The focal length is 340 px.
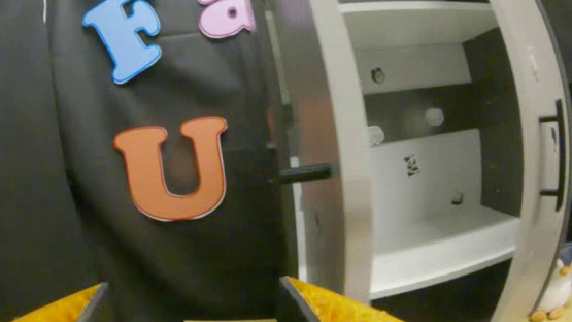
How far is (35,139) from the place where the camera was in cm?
67.3

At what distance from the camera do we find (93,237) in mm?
857

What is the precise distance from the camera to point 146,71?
831mm

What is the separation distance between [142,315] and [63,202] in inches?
19.74

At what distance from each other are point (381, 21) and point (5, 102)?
0.84 meters

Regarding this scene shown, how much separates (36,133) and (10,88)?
15.9 centimetres

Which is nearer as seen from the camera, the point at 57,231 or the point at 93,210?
the point at 57,231

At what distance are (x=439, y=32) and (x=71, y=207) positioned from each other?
40.86 inches

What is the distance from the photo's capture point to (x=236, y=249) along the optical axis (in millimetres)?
915

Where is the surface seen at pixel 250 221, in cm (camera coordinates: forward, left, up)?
(90.9, 9.3, -19.2)

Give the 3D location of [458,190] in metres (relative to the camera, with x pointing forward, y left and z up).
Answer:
(0.708, -0.417, -0.083)

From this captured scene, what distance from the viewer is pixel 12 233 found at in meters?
0.57

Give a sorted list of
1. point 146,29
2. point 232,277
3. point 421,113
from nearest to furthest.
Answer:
point 421,113, point 146,29, point 232,277

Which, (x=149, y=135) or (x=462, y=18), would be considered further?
(x=149, y=135)

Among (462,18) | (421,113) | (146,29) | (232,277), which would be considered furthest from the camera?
(232,277)

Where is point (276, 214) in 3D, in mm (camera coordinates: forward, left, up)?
(912, 22, -167)

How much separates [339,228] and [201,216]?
2.535ft

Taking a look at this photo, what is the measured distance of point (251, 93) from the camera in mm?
866

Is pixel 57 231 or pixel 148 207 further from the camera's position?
pixel 148 207

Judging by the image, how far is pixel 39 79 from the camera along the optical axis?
2.268 ft

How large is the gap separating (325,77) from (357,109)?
0.95 inches

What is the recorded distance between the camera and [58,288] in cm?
67.4

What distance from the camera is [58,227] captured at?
719mm
